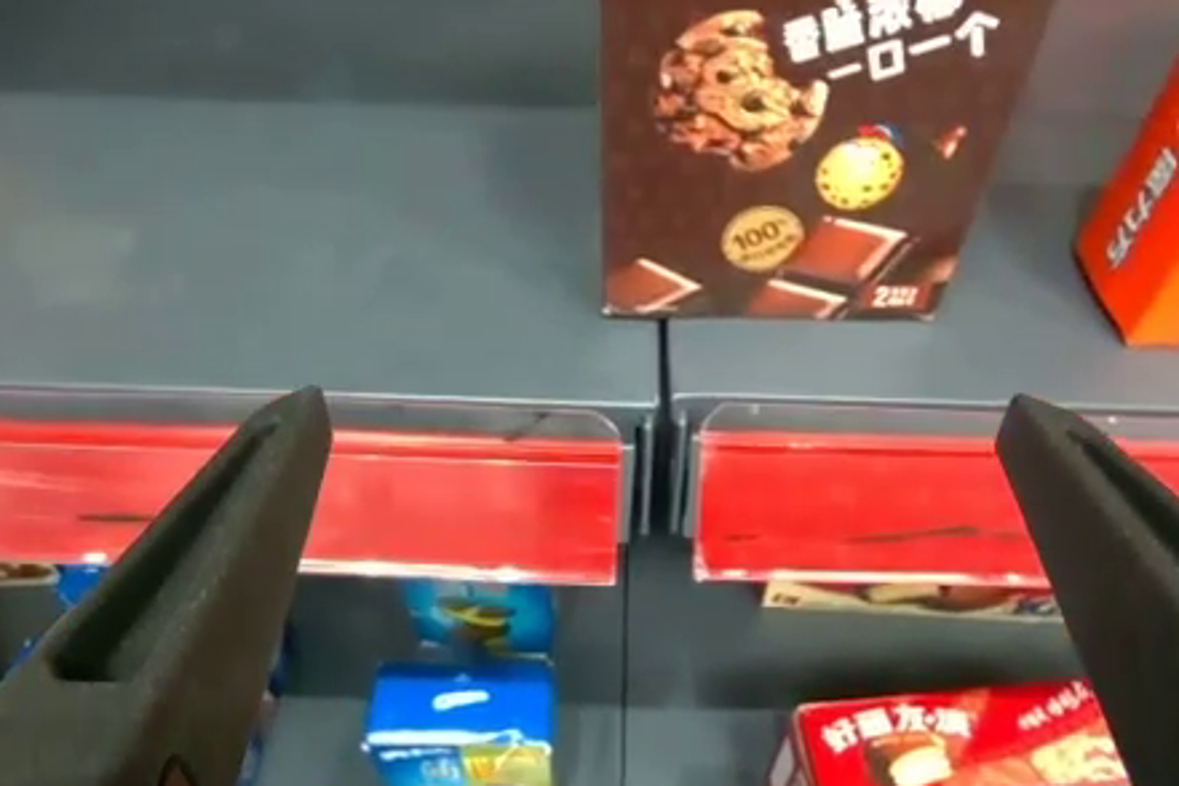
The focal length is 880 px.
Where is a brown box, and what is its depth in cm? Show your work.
Pixel: (811, 84)
Endpoints: (605, 141), (995, 141)
Size in the image = 995 - 605 = 390 px
True size ≈ 8.8 cm
Depth = focal length × true size / size in the image = 880 × 8.8 / 390 = 19.9 cm
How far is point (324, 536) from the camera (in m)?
0.227
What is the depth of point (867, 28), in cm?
17.6
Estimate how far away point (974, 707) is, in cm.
47.8
